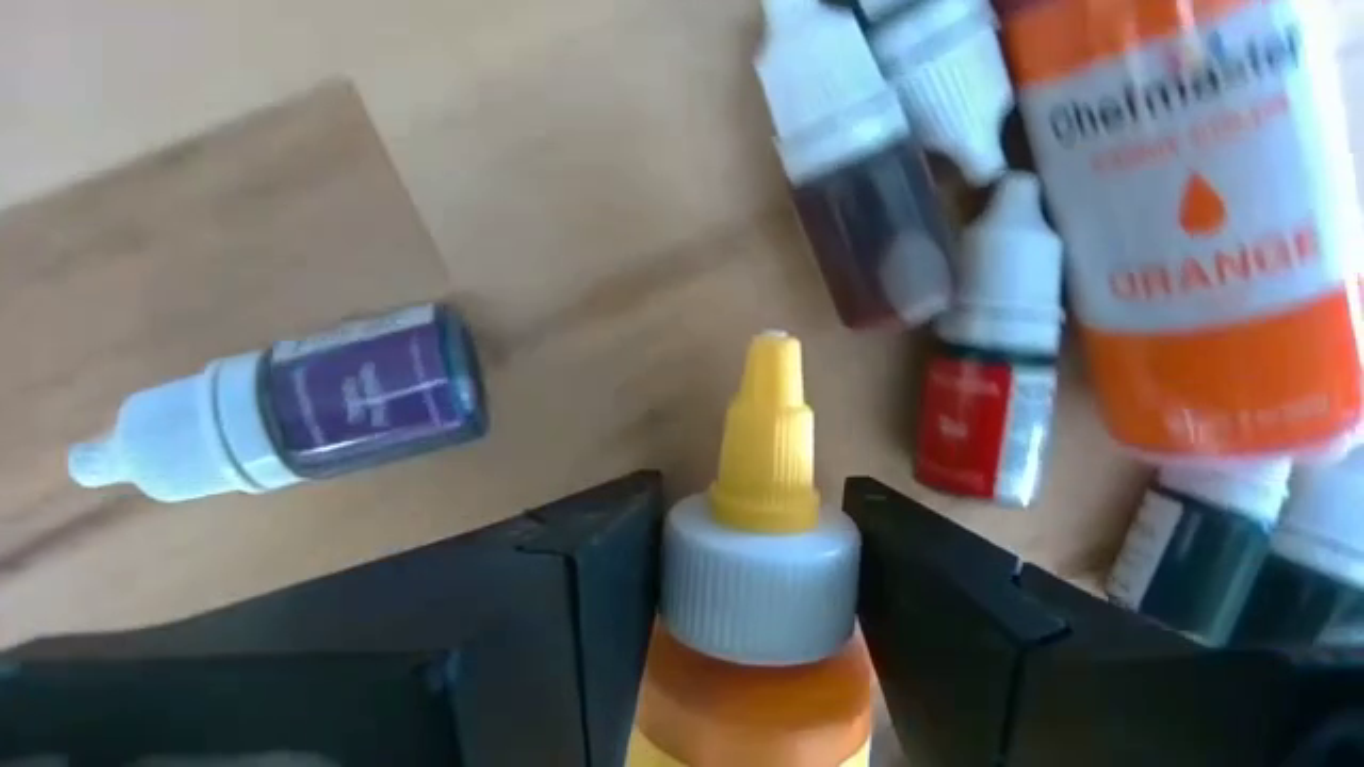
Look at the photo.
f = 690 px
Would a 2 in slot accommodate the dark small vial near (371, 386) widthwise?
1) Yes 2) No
1)
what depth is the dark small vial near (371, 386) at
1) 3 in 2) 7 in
1)
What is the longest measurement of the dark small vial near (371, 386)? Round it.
1 in
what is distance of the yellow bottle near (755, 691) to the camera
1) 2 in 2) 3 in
2)
